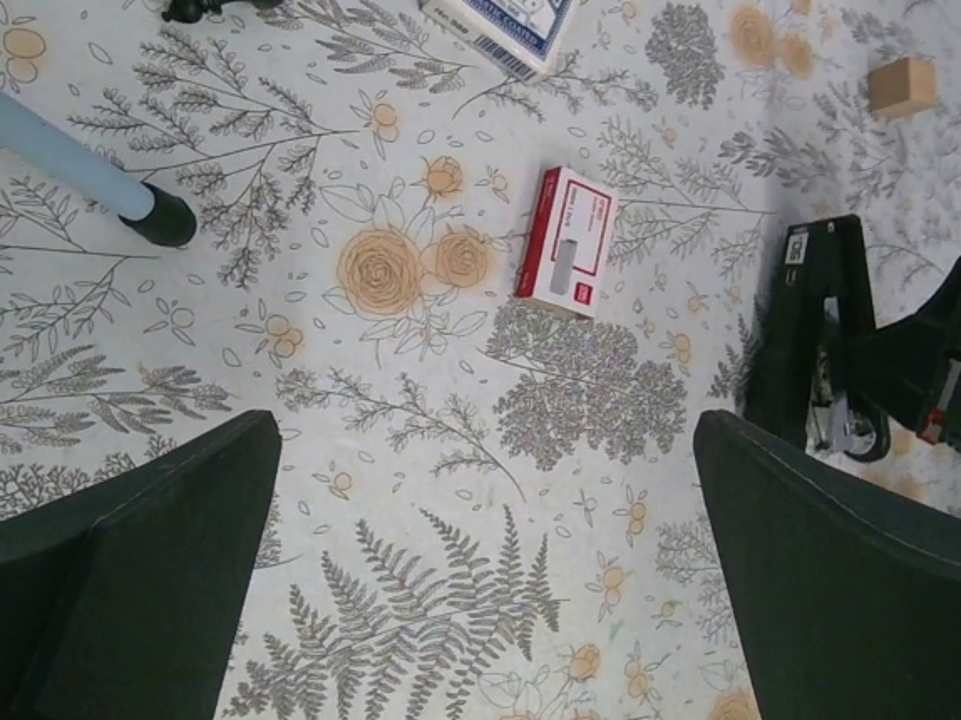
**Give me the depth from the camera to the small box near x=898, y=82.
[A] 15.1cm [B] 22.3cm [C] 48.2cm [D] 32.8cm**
C

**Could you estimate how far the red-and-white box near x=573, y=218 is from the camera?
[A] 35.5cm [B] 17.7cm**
A

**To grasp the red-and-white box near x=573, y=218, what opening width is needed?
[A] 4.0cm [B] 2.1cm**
A

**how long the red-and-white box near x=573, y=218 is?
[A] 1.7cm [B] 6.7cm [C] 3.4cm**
B

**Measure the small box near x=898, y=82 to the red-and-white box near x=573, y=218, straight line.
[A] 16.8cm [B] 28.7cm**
B

